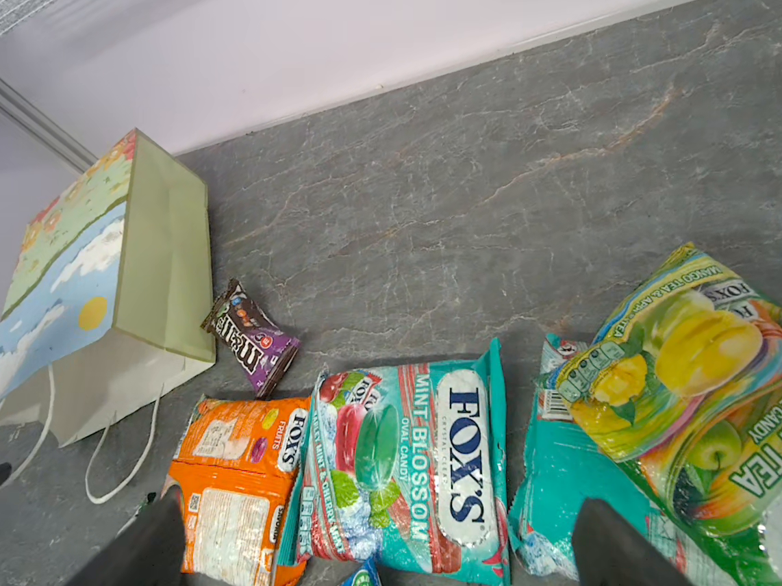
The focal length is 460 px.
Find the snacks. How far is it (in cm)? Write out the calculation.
Pixel: (416, 472)
Edge pixels: (305, 468), (505, 462)
Apparent size = √((505 - 305)² + (468 - 462)²) = 200 px
True size ≈ 13.6 cm
Distance = focal length · true size / apparent size = 460 · 13.6 / 200 = 31.3 cm
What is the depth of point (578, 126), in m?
0.41
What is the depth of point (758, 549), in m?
0.19
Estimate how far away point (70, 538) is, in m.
0.44
